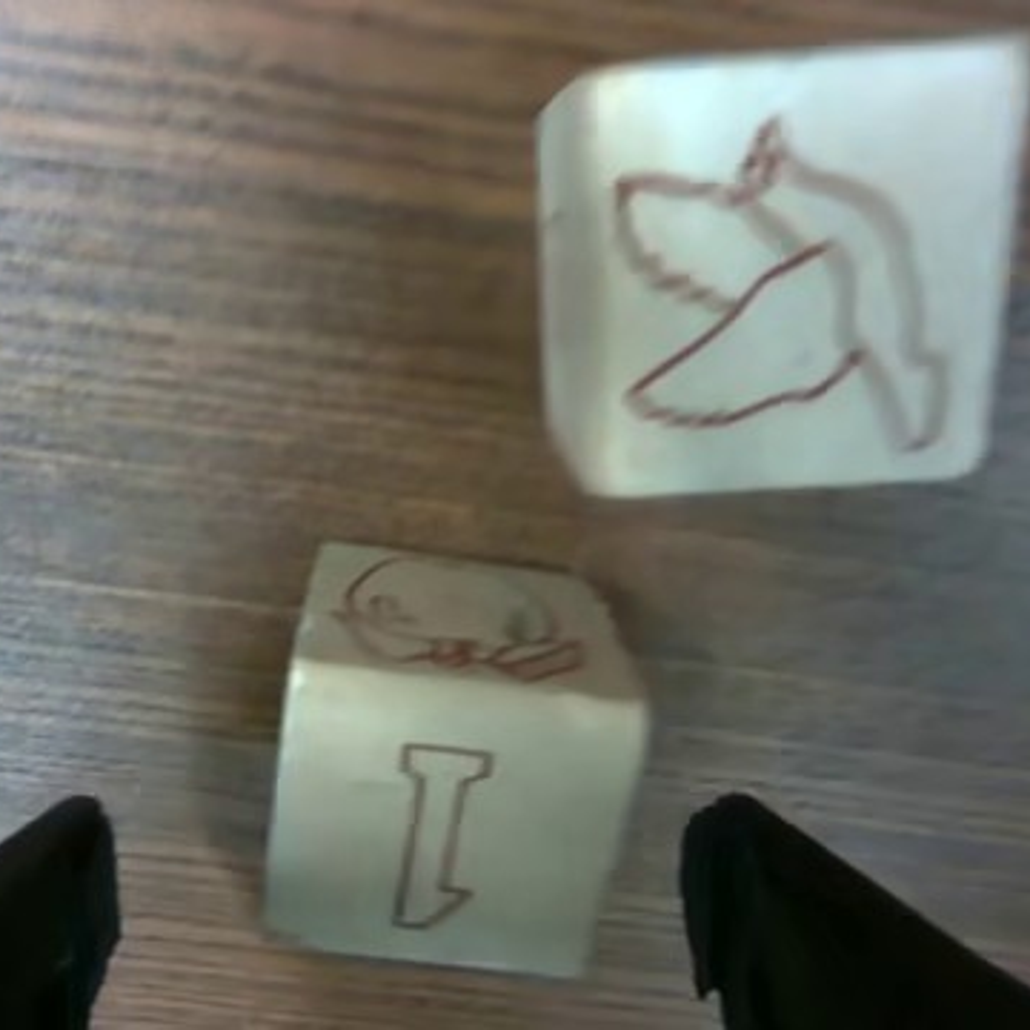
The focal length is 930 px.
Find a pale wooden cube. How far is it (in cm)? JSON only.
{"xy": [779, 187], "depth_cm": 6.3}
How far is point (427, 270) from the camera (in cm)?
9.5
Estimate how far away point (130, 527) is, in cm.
10.3
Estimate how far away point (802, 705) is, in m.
0.109
